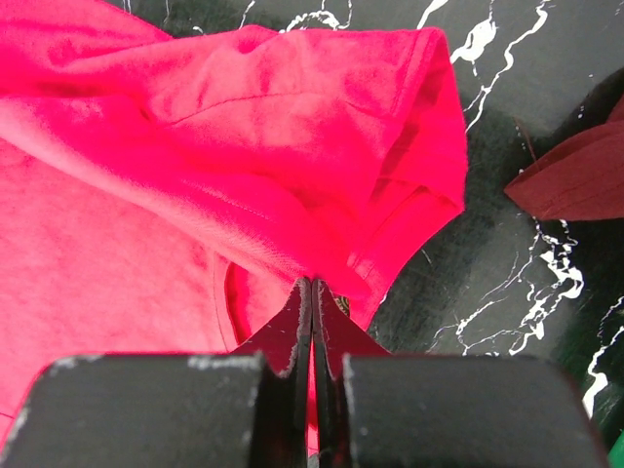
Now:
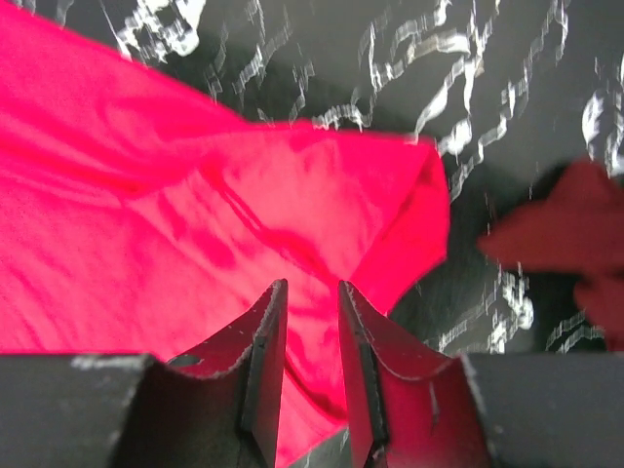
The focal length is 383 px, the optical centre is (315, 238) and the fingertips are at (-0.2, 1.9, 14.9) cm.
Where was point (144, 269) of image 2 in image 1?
[65, 253]
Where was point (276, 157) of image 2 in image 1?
[218, 71]
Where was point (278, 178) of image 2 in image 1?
[224, 102]
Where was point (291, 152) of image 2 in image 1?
[238, 58]
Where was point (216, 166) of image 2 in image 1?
[134, 96]
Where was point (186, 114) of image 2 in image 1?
[86, 27]
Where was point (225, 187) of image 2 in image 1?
[150, 124]
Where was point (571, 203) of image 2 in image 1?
out of view
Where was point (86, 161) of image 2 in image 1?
out of view
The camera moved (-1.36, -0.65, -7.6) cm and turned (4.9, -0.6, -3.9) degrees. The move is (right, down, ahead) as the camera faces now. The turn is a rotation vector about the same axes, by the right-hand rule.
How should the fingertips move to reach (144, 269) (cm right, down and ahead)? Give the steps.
In image 1: (65, 253)
Lens distortion: small
Without the rotation = (65, 253) rotated by (-4.9, 0.6, 3.9) degrees = (68, 269)
Parallax in x = 68 - 144 = -76 px
Pixels from centre = 68 - 315 = -247 px
Depth = (focal length · move right - pixels from centre · move ahead) / parallax = (383 · (-1.36) - (-247) · (-7.6)) / (-76) = (-520.88 - 1877.2) / (-76) = -2398.08 / (-76) = 31.6 cm
Right of the camera = (x - centre x) · depth / focal length = (144 - 315) · 31.6 / 383 = -14.1 cm
Down from the camera = (y - centre y) · depth / focal length = (269 - 238) · 31.6 / 383 = 2.6 cm
From the fingertips = (right, down, depth) - fingertips = (-14.1, 2.6, 31.6) - (-0.2, 1.9, 14.9) = (-13.9, 0.7, 16.7) cm
Would the fingertips close on that exact spot? no
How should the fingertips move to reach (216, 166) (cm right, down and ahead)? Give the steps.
In image 1: (134, 96)
Lens distortion: small
Without the rotation = (134, 96) rotated by (-4.9, 0.6, 3.9) degrees = (153, 121)
Parallax in x = 153 - 216 = -63 px
Pixels from centre = 153 - 315 = -162 px
Depth = (focal length · move right - pixels from centre · move ahead) / parallax = (383 · (-1.36) - (-162) · (-7.6)) / (-63) = (-520.88 - 1231.2) / (-63) = -1752.08 / (-63) = 27.8 cm
Right of the camera = (x - centre x) · depth / focal length = (216 - 315) · 27.8 / 383 = -7.2 cm
Down from the camera = (y - centre y) · depth / focal length = (166 - 238) · 27.8 / 383 = -5.2 cm
From the fingertips = (right, down, depth) - fingertips = (-7.2, -5.2, 27.8) - (-0.2, 1.9, 14.9) = (-7.0, -7.1, 12.9) cm
Would the fingertips close on that exact spot? no
